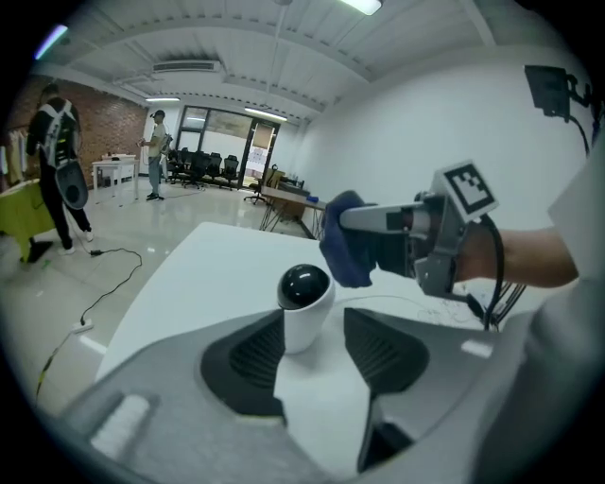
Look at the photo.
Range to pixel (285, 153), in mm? The depth is 4194 millimetres.
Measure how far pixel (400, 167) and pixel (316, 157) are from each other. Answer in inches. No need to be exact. Best guess: 84 inches.
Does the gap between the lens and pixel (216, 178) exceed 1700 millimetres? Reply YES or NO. YES.
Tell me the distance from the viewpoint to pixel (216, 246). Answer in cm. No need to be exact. 31 centimetres from the camera.
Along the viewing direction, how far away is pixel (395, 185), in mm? About 1107 millimetres from the camera.
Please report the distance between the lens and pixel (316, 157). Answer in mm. Depth: 2772 millimetres.
